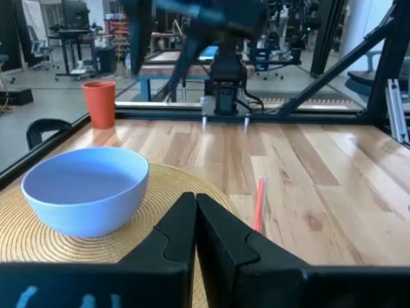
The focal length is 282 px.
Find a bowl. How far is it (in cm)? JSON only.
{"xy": [87, 188], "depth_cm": 39.8}
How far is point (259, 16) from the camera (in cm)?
25.3
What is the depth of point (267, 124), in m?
0.722
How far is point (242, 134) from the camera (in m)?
0.658
